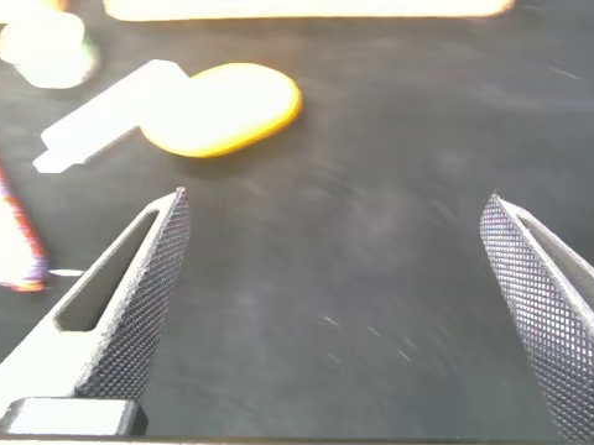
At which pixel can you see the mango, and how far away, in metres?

x=222, y=110, 0.309 m

